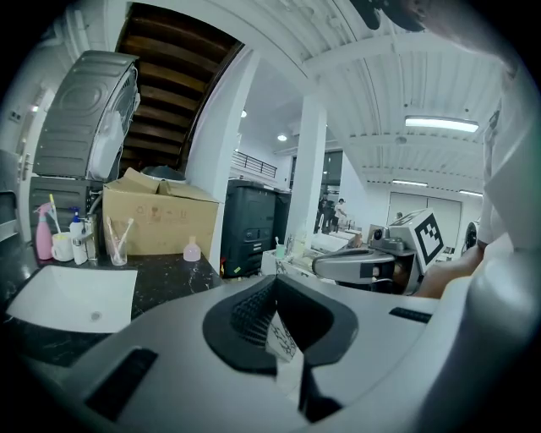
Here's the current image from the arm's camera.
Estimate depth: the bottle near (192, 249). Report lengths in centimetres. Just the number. 51.1
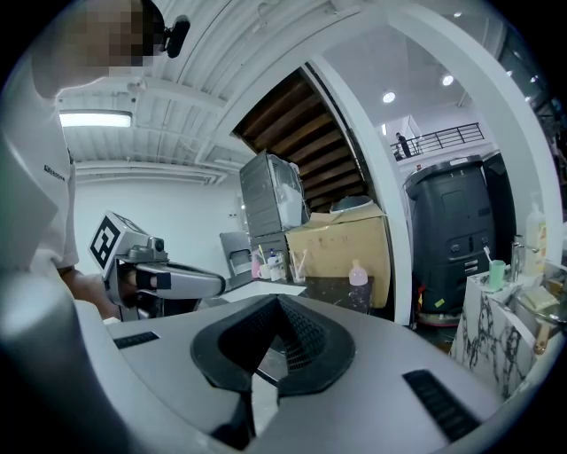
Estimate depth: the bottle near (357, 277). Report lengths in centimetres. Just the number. 50.7
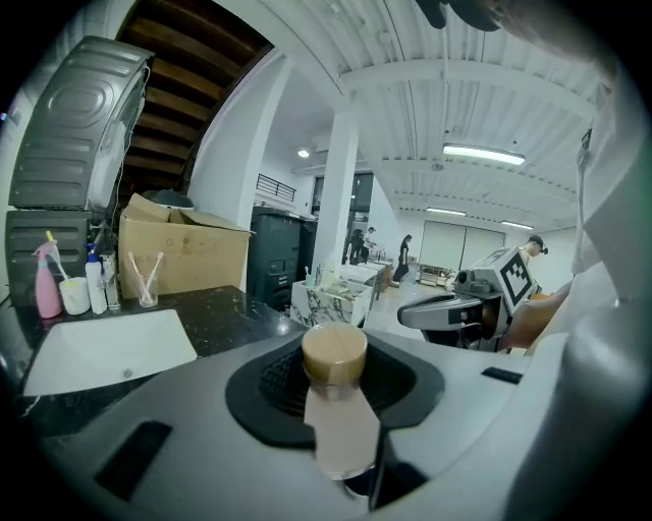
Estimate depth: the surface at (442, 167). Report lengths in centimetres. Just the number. 187.5
